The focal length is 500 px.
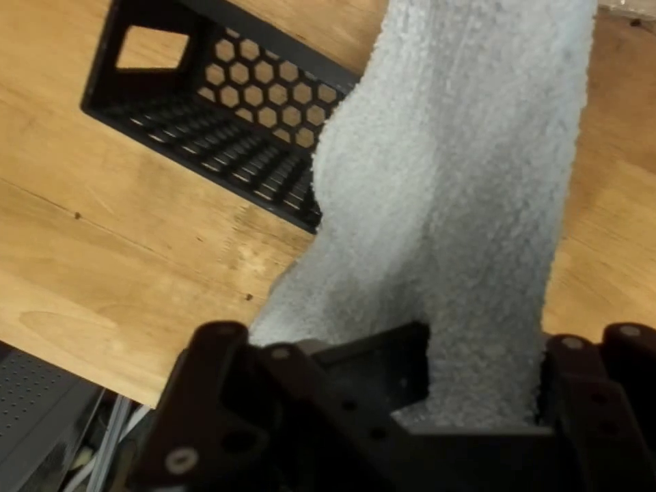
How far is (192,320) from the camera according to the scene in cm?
43.2

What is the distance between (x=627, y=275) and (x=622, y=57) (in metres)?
0.161

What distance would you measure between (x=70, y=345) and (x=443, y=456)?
45.3 centimetres

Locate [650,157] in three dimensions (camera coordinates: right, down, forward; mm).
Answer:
(228, -63, 355)

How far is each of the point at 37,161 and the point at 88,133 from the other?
0.051 metres

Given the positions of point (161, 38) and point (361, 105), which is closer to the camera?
point (361, 105)

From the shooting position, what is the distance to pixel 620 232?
14.77 inches

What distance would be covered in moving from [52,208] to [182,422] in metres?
0.375

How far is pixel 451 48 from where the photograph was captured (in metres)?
0.130

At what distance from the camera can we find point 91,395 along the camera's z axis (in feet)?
3.880

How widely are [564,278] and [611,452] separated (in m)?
0.342

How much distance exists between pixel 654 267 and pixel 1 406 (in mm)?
1172

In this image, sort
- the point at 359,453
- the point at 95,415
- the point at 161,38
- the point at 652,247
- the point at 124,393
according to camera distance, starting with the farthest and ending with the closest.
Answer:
1. the point at 95,415
2. the point at 124,393
3. the point at 652,247
4. the point at 161,38
5. the point at 359,453

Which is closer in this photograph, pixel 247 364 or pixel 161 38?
pixel 247 364

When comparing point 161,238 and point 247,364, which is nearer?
point 247,364

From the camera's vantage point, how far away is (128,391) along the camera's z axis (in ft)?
1.522

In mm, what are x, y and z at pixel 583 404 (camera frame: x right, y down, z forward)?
(48, 30, 94)

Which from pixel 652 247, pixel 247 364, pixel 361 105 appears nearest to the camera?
pixel 247 364

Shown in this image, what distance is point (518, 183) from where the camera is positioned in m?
0.121

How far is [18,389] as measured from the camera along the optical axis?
107.8 centimetres

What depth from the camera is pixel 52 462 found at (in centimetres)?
107.4

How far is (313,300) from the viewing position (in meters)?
0.158

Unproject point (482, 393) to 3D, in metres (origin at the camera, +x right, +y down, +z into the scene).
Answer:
(0.039, 0.038, 0.128)
